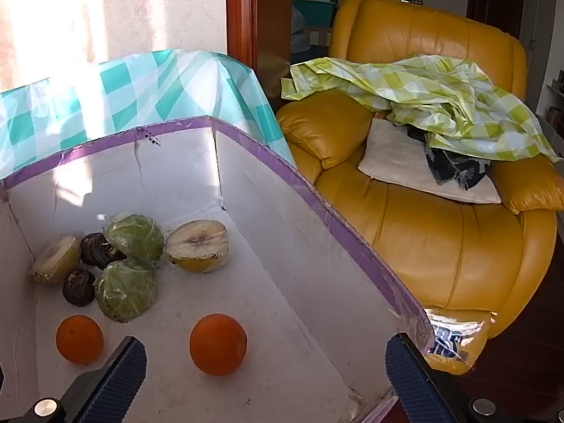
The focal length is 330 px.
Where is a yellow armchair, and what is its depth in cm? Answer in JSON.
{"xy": [473, 262], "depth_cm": 69.5}
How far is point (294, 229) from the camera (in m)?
0.242
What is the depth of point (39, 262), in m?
0.275
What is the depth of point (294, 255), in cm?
25.3
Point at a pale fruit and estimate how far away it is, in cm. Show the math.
Location: (196, 246)
Edge pixels: (166, 246), (228, 246)
Apparent size = 228 - 166 = 62 px
Real size ≈ 5.8 cm
Distance = focal length · real size / apparent size = 330 · 5.8 / 62 = 30.9 cm
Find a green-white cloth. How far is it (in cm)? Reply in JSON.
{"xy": [441, 94], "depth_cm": 78.6}
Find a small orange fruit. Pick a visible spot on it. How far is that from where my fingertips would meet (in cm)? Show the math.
Where the fingertips would meet: at (270, 342), depth ≈ 12.9 cm
Small orange fruit: at (217, 339), depth ≈ 21.4 cm
Forward = object depth - fingertip depth = 21.4 - 12.9 = 8.5 cm
Right of the fingertips ≈ -3.5 cm
Down from the fingertips ≈ 2.3 cm
Distance = √(forward² + right² + down²) = √(8.5² + (-3.5)² + 2.3²) = 9.5 cm
